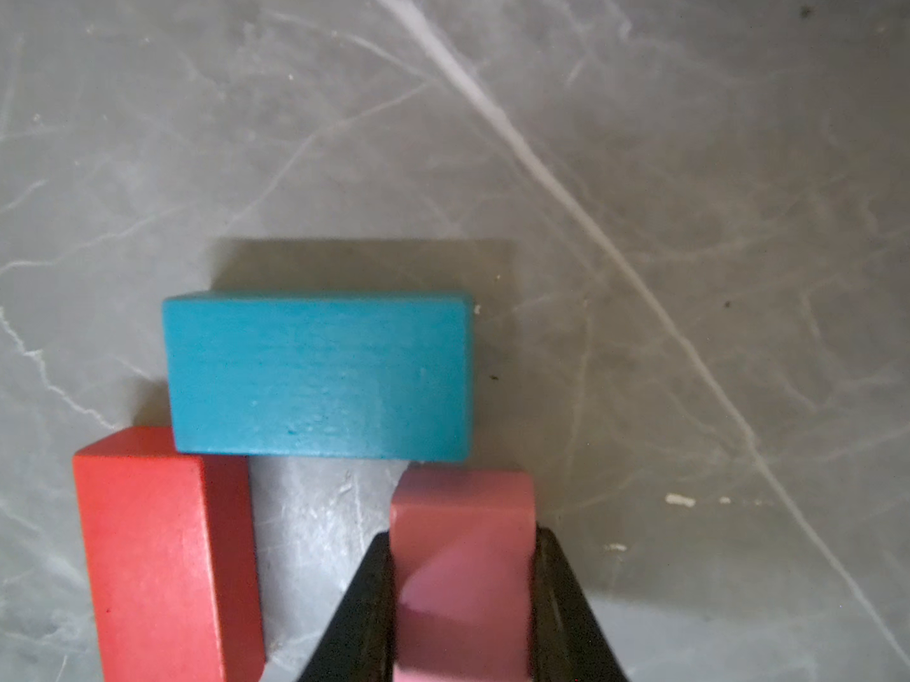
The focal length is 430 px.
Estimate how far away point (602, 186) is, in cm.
8.7
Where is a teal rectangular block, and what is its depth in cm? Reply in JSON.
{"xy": [319, 376], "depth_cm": 8.1}
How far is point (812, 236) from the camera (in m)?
0.085
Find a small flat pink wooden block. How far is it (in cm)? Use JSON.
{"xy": [462, 581], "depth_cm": 8.1}
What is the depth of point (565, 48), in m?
0.084
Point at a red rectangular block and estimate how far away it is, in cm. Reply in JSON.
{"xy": [165, 553], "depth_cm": 8.9}
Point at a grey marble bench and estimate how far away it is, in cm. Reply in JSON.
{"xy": [690, 124], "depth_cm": 8.4}
